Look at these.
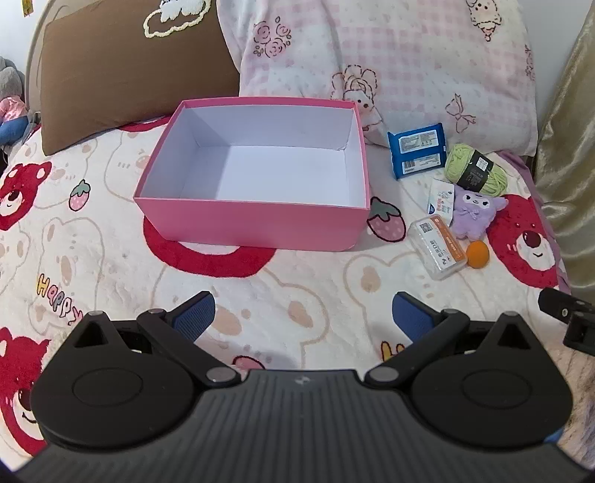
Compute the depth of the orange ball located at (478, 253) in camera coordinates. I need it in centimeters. 35.6cm
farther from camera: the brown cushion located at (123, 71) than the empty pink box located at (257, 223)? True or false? true
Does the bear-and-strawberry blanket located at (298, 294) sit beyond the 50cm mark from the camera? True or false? false
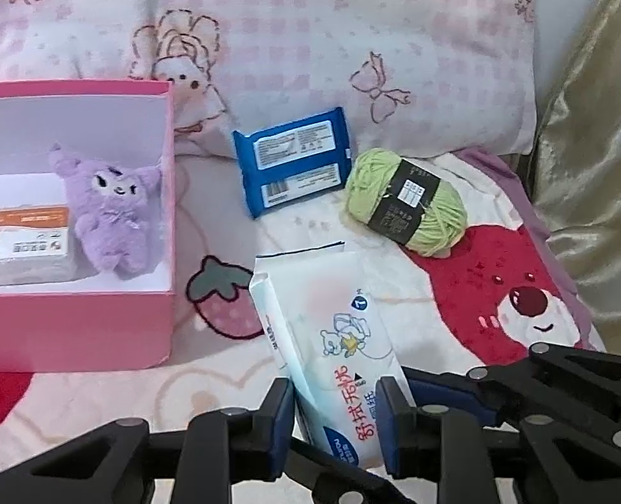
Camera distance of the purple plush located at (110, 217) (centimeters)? 35.4cm
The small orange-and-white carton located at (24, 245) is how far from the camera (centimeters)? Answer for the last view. 32.4cm
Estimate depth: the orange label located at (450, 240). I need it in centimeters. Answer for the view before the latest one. 36.3cm
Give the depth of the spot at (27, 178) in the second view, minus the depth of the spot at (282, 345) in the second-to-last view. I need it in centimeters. 8.5cm
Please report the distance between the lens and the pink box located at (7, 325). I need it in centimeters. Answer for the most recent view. 24.4cm
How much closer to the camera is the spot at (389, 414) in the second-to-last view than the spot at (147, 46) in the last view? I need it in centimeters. 34.0cm
